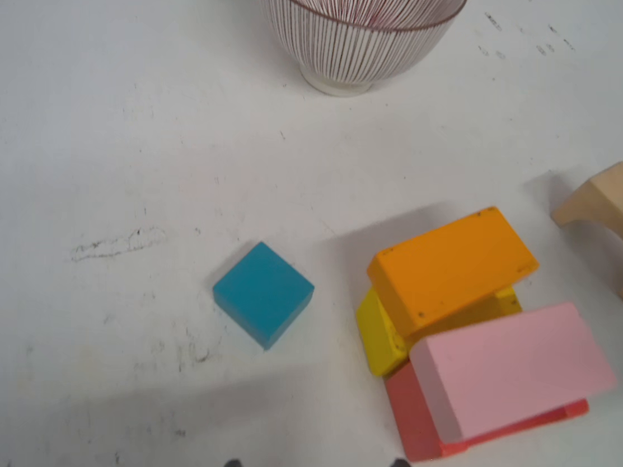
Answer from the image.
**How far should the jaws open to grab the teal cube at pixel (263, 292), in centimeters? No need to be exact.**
A grasp on the teal cube at pixel (263, 292) requires a jaw opening of about 3 cm.

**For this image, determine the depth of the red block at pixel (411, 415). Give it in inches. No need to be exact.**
The camera sees the red block at pixel (411, 415) at a depth of 5 in.

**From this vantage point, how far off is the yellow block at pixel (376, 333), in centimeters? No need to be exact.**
In camera coordinates, the yellow block at pixel (376, 333) has a depth of 15 cm.

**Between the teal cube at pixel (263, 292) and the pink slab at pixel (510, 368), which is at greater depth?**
Of the teal cube at pixel (263, 292) and the pink slab at pixel (510, 368), the more remote from the camera is the teal cube.

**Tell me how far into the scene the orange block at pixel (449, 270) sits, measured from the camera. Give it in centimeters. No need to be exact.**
The orange block at pixel (449, 270) appears at a camera distance of 13 cm.

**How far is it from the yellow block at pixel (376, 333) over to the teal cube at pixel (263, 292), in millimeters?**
Measured in 3D, the distance from the yellow block at pixel (376, 333) to the teal cube at pixel (263, 292) is 46 mm.

